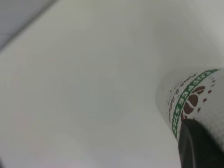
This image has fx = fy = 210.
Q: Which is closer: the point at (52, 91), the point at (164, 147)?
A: It looks like the point at (164, 147) is nearer.
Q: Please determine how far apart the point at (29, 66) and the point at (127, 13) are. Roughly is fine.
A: Around 0.25 m, point to point.
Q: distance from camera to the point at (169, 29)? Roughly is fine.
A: 0.37 m.
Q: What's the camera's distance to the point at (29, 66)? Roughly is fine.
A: Roughly 0.49 m from the viewpoint.
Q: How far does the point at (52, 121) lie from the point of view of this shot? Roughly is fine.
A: The point at (52, 121) sits about 0.49 m away.
